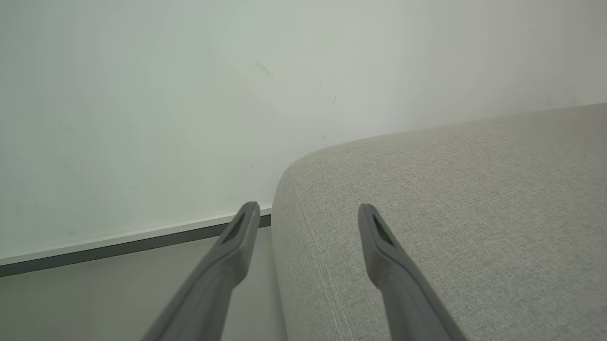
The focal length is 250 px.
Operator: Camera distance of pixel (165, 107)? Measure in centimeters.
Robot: Looks like 55.0 cm.
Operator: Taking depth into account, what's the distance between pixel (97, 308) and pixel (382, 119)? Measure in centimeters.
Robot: Just about 81.1 cm.
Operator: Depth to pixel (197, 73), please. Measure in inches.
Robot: Depth: 21.1 in.
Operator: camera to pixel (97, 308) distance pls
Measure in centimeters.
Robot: It's roughly 52.9 cm from the lens.
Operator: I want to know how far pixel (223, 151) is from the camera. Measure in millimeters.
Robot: 622 mm, roughly.
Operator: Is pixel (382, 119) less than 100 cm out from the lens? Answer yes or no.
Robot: Yes.
